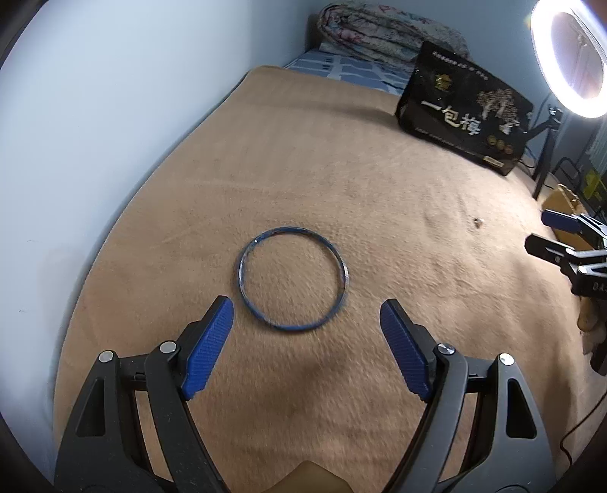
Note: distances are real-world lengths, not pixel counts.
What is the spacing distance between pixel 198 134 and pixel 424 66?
316mm

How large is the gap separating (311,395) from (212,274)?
96mm

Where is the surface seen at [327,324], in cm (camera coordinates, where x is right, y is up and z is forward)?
(1.4, -5.1, 13.3)

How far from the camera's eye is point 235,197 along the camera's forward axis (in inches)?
7.18

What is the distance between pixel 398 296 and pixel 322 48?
1.08 metres

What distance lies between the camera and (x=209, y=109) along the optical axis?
0.942ft

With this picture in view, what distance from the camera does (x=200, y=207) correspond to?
173 millimetres

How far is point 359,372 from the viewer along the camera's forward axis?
117mm

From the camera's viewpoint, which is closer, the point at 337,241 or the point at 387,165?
the point at 337,241

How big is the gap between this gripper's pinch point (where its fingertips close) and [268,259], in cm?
3.9

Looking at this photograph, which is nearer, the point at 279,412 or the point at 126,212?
the point at 279,412

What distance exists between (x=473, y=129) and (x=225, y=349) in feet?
1.36

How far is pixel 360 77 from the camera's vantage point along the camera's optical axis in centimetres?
53.1

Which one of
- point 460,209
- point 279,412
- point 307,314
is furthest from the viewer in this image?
point 460,209

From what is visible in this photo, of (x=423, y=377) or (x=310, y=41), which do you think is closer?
(x=423, y=377)

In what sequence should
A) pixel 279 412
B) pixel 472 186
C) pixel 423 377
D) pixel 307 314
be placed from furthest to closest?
1. pixel 472 186
2. pixel 307 314
3. pixel 279 412
4. pixel 423 377

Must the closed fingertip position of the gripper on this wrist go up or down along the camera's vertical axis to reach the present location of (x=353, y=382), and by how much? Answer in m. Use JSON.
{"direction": "down", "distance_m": 0.047}

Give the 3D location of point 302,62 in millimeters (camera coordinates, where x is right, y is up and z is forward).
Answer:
(-6, 585, 608)

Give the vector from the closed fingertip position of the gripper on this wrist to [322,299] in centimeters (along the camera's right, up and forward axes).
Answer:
(1.1, -0.3, 1.1)

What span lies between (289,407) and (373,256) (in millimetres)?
115

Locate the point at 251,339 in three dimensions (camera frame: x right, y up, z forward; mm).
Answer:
(-30, -57, 123)

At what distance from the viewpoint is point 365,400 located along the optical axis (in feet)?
0.35

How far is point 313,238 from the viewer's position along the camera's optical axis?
16.7cm

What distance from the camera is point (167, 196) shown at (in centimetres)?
17.6

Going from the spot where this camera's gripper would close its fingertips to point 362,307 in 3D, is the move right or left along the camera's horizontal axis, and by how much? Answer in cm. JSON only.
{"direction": "right", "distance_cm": 3.7}

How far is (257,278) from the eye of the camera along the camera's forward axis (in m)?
0.14

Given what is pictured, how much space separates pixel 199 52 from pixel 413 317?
1.210 feet
